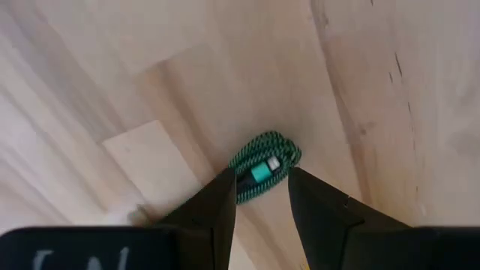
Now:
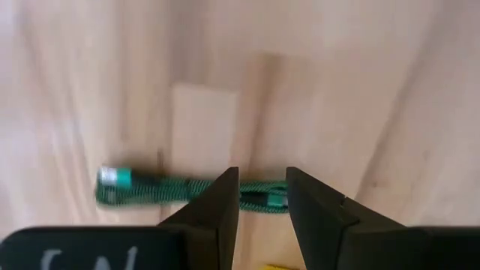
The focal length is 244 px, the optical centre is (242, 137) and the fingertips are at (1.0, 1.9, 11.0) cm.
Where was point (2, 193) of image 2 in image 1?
out of view
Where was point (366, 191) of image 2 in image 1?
[360, 144]
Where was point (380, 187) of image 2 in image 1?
[370, 130]
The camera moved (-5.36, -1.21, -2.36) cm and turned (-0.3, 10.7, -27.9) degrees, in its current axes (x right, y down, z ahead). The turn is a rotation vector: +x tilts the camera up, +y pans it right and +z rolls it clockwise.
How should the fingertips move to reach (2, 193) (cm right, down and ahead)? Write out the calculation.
In image 1: out of view, so can't triangulate
Depth by eye ≈ 21.6 cm
Right of the camera ≈ -21.5 cm
Down from the camera ≈ 5.1 cm
From the fingertips = (right, down, depth) - fingertips = (-21.5, 5.1, 21.6) - (1.0, 1.9, 11.0) = (-22.5, 3.2, 10.6) cm
Between the fingers? no
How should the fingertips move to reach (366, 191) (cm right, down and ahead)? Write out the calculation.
In image 1: (360, 144)
Lens distortion: small
Without the rotation = (360, 144) rotated by (0.3, -10.7, 27.9) degrees = (294, 183)
Shift in x = 294 - 366 = -72 px
Pixels from centre = 294 - 242 = 52 px
Depth = (focal length · move right - pixels from centre · move ahead) / shift = (244 · (-5.36) - 52 · (-2.36)) / (-72) = (-1307.84 - (-122.72)) / (-72) = -1185.12 / (-72) = 16.5 cm
Right of the camera = (x - centre x) · depth / focal length = (366 - 242) · 16.5 / 244 = 8.4 cm
Down from the camera = (y - centre y) · depth / focal length = (191 - 137) · 16.5 / 244 = 3.7 cm
From the fingertips = (right, down, depth) - fingertips = (8.4, 3.7, 16.5) - (1.0, 1.9, 11.0) = (7.4, 1.8, 5.5) cm
Between the fingers? no
